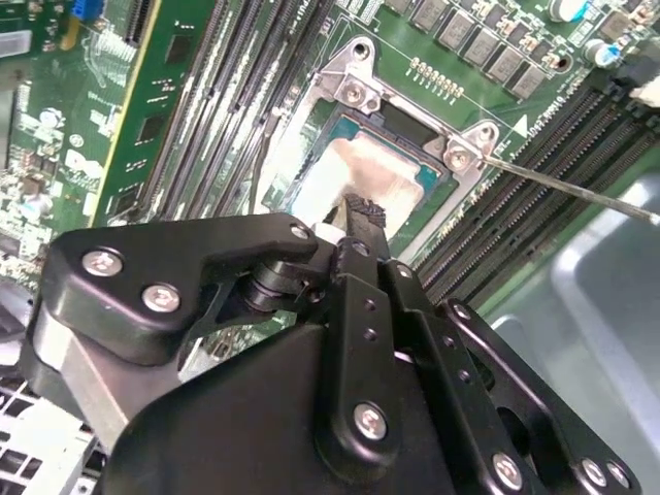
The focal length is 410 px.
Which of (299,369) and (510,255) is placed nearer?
(299,369)

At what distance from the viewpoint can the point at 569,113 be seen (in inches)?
5.65

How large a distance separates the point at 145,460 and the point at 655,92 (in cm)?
16.5

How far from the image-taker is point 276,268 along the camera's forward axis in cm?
10.4

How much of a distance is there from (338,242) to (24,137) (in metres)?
0.142

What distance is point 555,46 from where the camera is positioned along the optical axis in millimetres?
137

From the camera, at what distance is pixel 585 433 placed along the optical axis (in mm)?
90

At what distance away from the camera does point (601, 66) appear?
133 millimetres

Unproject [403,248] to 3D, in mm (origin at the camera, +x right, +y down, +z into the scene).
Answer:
(34, 1, 183)

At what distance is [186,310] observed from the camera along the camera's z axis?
6.9cm

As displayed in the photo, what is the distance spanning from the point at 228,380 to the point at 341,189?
109 millimetres

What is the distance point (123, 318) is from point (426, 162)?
12.4 centimetres

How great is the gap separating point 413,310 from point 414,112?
0.078 m

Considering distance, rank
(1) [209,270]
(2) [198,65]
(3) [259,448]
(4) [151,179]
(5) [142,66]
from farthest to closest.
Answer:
(4) [151,179]
(2) [198,65]
(5) [142,66]
(1) [209,270]
(3) [259,448]

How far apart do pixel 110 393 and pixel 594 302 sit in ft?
0.550

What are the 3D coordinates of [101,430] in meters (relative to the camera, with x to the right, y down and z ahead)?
(-0.035, 0.029, 0.062)

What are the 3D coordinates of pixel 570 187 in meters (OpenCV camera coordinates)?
(0.067, -0.016, 0.112)

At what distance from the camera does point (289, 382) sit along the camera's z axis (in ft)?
0.230

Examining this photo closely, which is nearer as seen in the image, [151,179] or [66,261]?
[66,261]

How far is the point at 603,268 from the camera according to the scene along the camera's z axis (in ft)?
0.531

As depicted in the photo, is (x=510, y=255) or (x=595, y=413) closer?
(x=595, y=413)

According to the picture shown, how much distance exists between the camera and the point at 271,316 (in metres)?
0.109

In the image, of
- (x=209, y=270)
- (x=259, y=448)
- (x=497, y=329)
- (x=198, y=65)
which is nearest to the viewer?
(x=259, y=448)
